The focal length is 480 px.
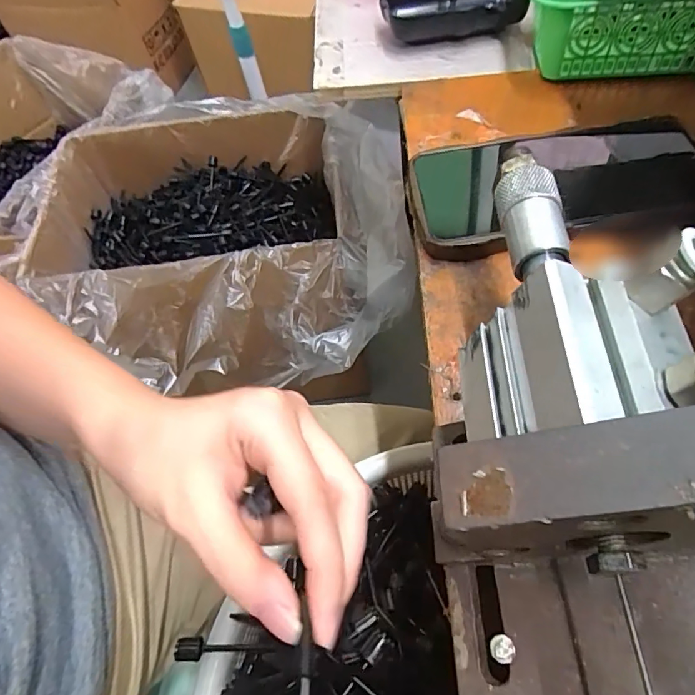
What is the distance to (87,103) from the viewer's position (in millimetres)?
1070

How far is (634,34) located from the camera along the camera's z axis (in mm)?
294

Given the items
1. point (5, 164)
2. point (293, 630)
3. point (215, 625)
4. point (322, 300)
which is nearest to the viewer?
point (293, 630)

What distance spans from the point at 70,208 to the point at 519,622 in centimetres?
86.8

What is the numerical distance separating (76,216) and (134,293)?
0.263 meters

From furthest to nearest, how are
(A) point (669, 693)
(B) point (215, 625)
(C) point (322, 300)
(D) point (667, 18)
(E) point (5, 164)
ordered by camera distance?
(E) point (5, 164)
(C) point (322, 300)
(B) point (215, 625)
(D) point (667, 18)
(A) point (669, 693)

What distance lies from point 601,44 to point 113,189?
842 millimetres

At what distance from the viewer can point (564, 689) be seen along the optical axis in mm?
131

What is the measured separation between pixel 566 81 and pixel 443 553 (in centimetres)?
32.9

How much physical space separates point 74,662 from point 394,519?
0.224 meters

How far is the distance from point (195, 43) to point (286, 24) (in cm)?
39.9

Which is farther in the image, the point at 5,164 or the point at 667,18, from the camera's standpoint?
the point at 5,164

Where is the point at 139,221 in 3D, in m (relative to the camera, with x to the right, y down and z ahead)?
(-0.335, -0.204, 0.837)

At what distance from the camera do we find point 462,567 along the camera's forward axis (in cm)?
16.0

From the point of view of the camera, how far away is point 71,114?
1.140 meters

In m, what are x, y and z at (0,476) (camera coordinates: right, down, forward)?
(-0.189, 0.073, 0.284)

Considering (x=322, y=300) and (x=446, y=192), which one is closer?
(x=446, y=192)

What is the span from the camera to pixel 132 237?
0.825 metres

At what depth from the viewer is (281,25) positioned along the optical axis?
142.5 centimetres

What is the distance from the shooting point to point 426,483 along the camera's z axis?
39.7cm

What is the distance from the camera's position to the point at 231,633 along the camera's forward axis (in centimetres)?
33.6

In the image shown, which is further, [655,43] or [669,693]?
[655,43]

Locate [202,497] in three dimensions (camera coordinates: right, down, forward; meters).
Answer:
(-0.050, 0.053, 0.172)
